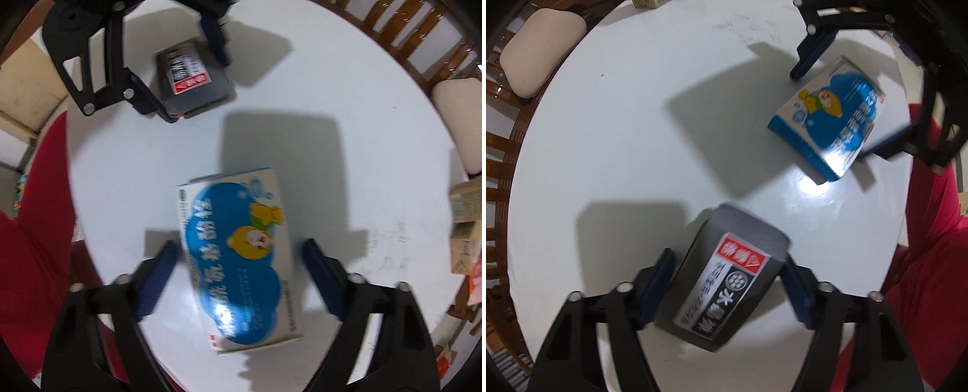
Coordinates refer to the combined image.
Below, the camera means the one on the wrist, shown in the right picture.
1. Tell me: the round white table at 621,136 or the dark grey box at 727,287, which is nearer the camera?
dark grey box
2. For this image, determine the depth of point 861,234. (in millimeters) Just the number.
127
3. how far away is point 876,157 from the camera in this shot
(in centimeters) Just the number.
13.1
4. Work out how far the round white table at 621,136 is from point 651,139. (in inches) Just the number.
1.1
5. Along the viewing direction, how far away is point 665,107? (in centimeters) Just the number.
13.0
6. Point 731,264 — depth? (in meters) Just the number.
0.094
